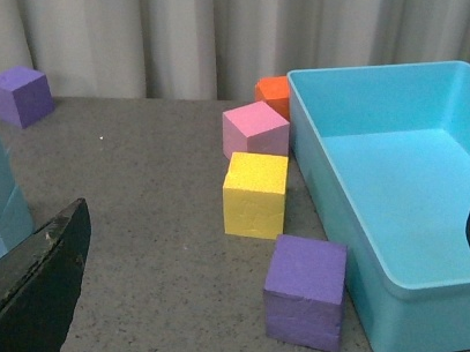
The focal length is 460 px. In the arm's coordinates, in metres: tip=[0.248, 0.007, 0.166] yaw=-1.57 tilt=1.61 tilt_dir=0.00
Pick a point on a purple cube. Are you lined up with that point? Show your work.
Purple cube: at (305, 291)
Spot straight below the gripper: below the image
Gap right in the image: about 0.041 m
Gap up in the image: about 0.159 m
Image right, in the arm's axes = (cos(yaw), sin(yaw)) = (cos(-1.57), sin(-1.57)) = (0.001, -1.000)
Image up, in the arm's axes = (-sin(yaw), cos(yaw)) = (1.000, 0.001)
Move = gap right * image right + gap up * image up = 0.041 * (0.001, -1.000) + 0.159 * (1.000, 0.001) = (0.159, -0.041) m
Goal = tip + move = (0.248, 0.007) + (0.159, -0.041) = (0.407, -0.034) m
Length of the move = sqrt(0.159^2 + (-0.041)^2) = 0.164 m
Lined up (within 0.02 m)? 0.164 >= 0.02, so no
